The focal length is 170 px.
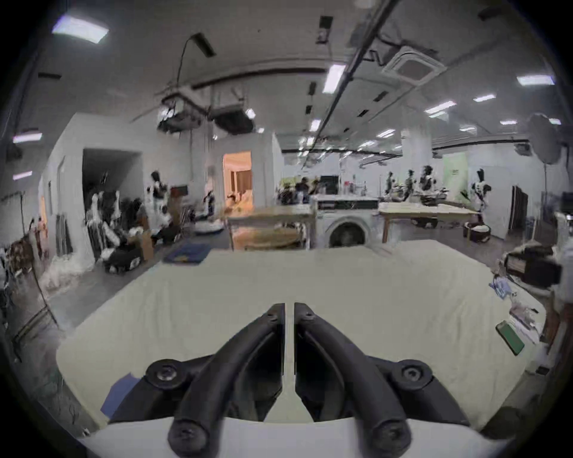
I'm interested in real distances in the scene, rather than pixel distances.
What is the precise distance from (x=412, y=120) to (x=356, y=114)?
344.2cm

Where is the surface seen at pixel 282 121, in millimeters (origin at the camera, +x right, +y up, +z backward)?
(-220, 5420, -7450)

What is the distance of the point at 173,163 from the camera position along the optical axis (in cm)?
451.9

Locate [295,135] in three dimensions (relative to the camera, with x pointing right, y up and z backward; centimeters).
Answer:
(40.5, 468.4, -763.5)

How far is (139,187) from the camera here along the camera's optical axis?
338.9cm

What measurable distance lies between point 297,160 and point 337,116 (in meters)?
3.219

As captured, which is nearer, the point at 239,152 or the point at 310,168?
the point at 239,152

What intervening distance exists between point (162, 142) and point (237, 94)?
3845 mm

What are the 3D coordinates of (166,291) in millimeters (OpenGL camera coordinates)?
(-515, -266, -581)

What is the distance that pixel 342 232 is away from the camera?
4.808 feet

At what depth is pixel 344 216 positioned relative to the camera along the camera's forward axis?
54.98 inches

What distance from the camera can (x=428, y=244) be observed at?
3.115ft

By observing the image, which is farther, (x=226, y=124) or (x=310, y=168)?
(x=310, y=168)

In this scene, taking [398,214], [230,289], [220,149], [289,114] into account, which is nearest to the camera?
[230,289]

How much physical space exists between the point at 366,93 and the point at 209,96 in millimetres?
6348

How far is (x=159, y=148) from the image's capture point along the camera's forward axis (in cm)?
379.0

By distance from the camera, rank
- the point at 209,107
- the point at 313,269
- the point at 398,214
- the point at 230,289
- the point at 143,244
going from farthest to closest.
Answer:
the point at 209,107 > the point at 143,244 > the point at 398,214 > the point at 313,269 > the point at 230,289

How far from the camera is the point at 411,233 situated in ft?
10.353

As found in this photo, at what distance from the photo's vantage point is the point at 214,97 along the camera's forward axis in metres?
4.683

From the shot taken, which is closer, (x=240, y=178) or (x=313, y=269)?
(x=313, y=269)

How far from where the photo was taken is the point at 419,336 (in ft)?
1.042

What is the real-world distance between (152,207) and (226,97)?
5914mm

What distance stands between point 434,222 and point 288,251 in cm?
426.8
